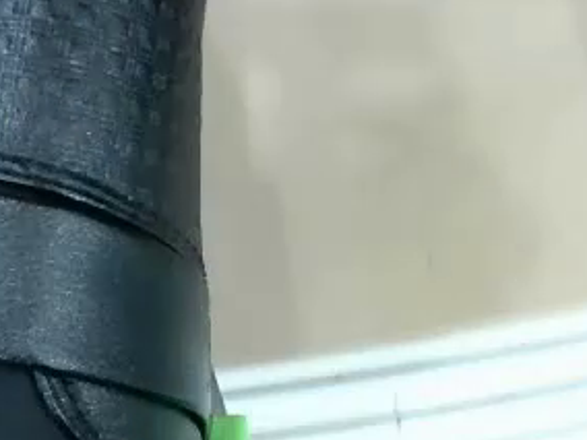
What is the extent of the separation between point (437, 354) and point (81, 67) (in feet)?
1.166

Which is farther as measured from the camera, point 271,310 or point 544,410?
point 544,410

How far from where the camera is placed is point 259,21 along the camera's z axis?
245mm

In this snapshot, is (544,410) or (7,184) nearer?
(7,184)

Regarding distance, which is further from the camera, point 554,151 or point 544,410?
point 544,410

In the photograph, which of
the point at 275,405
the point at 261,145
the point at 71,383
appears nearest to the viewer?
the point at 71,383

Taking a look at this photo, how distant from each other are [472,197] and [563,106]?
0.156 feet

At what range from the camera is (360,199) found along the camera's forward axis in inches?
10.29

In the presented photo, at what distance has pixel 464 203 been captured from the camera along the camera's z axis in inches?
10.41

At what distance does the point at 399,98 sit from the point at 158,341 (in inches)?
6.79

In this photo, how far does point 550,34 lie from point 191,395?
202 mm

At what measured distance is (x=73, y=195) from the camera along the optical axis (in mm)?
98

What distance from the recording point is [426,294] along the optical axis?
271 millimetres

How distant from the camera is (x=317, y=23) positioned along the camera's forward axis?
0.808ft

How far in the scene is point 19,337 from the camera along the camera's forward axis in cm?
8.7

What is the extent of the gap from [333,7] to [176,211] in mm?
154

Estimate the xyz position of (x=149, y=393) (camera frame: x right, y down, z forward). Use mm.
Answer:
(-19, 23, 98)

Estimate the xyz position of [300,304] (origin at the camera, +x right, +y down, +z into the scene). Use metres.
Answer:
(0.003, 0.030, 0.269)

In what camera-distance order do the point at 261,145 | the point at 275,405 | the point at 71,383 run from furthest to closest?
the point at 275,405, the point at 261,145, the point at 71,383

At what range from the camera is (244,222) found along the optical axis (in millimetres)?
260

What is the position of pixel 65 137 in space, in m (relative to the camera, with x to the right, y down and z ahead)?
(-0.031, -0.012, 0.099)

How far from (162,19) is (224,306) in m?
0.164

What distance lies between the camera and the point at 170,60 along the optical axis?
0.380 feet
